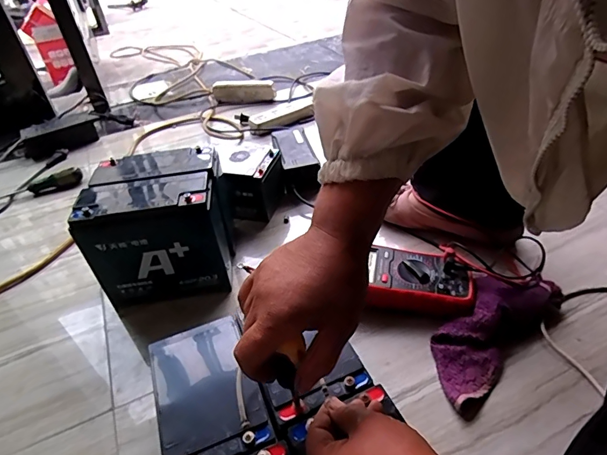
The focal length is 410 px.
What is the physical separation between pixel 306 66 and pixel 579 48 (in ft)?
3.949

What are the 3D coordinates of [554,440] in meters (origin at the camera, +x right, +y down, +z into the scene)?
(0.260, 0.221, 0.433)

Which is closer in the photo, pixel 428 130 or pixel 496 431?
pixel 428 130

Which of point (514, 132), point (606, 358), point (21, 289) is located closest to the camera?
point (514, 132)

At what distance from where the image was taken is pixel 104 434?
19.06 inches

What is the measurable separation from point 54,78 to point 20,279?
153.9cm

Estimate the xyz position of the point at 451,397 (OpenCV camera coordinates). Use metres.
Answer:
(0.169, 0.193, 0.473)

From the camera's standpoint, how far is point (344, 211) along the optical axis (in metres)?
0.320

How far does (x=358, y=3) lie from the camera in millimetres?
322

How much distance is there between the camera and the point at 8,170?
37.84 inches

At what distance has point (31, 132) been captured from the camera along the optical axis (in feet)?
3.253

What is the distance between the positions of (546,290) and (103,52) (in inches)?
85.50

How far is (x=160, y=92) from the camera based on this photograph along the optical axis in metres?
1.246

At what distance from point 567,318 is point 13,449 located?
69.8 centimetres

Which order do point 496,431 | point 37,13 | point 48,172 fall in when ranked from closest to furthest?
1. point 496,431
2. point 48,172
3. point 37,13

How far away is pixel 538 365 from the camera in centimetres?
50.0

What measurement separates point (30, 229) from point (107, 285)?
1.042 feet

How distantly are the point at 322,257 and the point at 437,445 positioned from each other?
0.277 m

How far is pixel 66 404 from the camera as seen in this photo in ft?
1.694

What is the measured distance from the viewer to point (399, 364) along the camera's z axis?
1.691 feet

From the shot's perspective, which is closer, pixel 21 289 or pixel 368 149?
pixel 368 149

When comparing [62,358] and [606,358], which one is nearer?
[606,358]

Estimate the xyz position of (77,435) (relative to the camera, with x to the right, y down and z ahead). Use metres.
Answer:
(-0.266, 0.245, 0.486)
